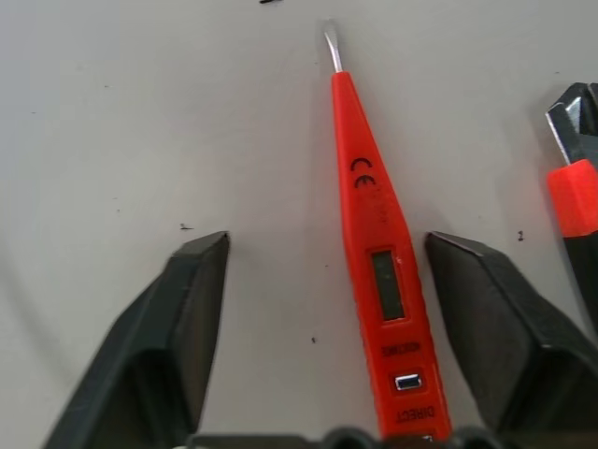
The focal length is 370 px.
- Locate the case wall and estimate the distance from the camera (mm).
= not found
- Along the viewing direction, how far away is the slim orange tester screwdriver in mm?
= 93
